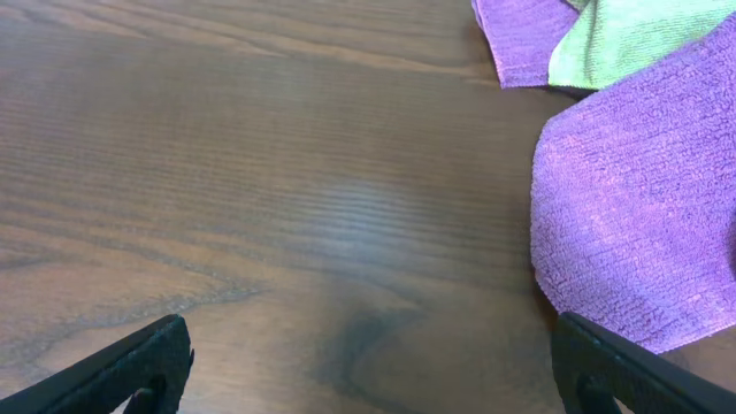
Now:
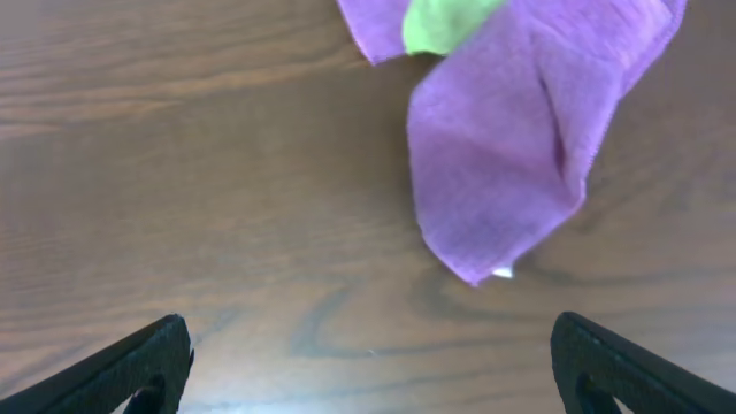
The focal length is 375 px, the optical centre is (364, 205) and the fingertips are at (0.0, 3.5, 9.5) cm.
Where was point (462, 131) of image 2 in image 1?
[607, 174]
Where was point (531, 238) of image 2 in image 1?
[692, 330]
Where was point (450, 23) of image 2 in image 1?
[618, 55]
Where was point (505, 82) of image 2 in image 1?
[689, 118]
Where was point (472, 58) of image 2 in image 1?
[651, 84]
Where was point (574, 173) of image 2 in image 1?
out of view
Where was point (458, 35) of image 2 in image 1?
[624, 68]
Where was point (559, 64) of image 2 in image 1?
out of view
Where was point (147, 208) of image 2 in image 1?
[202, 138]
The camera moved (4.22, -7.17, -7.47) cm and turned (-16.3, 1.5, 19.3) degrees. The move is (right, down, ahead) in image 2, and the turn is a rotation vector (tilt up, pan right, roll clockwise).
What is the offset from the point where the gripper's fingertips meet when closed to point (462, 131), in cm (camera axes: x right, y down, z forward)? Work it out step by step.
Match in image 1: (607, 174)
Lens distortion: small
Without the rotation = (607, 174) rotated by (16.3, -1.5, -19.3) degrees = (572, -22)
Shift in y = -22 - 131 = -153 px
Pixels from centre = -22 - 205 = -227 px
Depth = (focal length × move down - pixels from centre × move ahead) / shift = (375 × (-7.17) - (-227) × (-7.47)) / (-153) = (-2688.75 - 1695.69) / (-153) = -4384.44 / (-153) = 28.7 cm
Right of the camera = (x - centre x) × depth / focal length = (462 - 364) × 28.7 / 375 = 7.5 cm
Down from the camera = (y - centre y) × depth / focal length = (131 - 205) × 28.7 / 375 = -5.7 cm
From the fingertips = (right, down, depth) - fingertips = (7.5, -5.7, 28.7) - (0.0, 3.5, 9.5) = (7.5, -9.2, 19.2) cm
Is that point where the fingertips would close? no
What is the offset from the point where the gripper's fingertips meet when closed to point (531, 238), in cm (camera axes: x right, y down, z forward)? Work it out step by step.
Match in image 1: (692, 330)
Lens distortion: small
Without the rotation = (692, 330) rotated by (16.3, -1.5, -19.3) degrees = (676, 111)
Shift in x = 676 - 531 = 145 px
Pixels from centre = 676 - 364 = 312 px
Depth = (focal length × move right - pixels from centre × move ahead) / shift = (375 × 4.22 - 312 × (-7.47)) / 145 = (1582.5 - (-2330.64)) / 145 = 3913.14 / 145 = 27.0 cm
Right of the camera = (x - centre x) × depth / focal length = (531 - 364) × 27.0 / 375 = 12.0 cm
Down from the camera = (y - centre y) × depth / focal length = (238 - 205) × 27.0 / 375 = 2.4 cm
From the fingertips = (right, down, depth) - fingertips = (12.0, 2.4, 27.0) - (0.0, 3.5, 9.5) = (12.0, -1.1, 17.5) cm
Is that point where the fingertips would close? no
